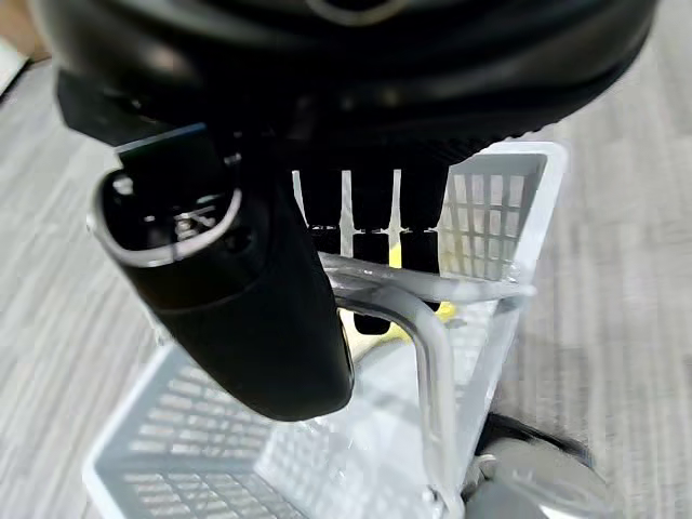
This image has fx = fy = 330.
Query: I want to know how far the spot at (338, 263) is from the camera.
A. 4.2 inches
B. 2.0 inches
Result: A. 4.2 inches
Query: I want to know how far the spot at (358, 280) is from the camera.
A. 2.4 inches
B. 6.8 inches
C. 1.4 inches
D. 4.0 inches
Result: D. 4.0 inches
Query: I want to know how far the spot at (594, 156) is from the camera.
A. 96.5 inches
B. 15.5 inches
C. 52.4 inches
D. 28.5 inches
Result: D. 28.5 inches
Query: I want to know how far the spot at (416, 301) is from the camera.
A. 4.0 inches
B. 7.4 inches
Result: A. 4.0 inches
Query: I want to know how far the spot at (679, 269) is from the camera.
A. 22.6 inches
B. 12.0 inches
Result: A. 22.6 inches
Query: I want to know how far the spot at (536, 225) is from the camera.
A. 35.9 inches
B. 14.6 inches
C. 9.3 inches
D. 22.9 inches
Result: C. 9.3 inches
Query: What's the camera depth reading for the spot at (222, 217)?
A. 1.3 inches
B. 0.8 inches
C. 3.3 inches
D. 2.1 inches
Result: D. 2.1 inches
